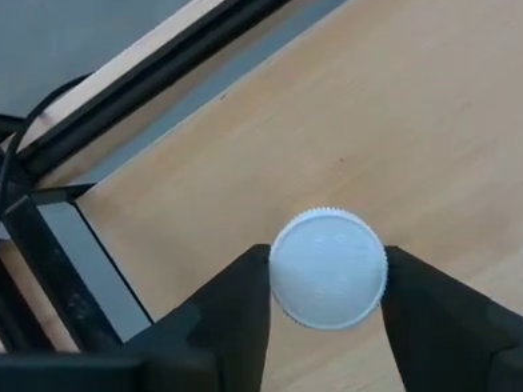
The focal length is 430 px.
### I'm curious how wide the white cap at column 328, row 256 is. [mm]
26 mm or so.

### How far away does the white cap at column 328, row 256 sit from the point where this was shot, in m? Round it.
That's 0.10 m.

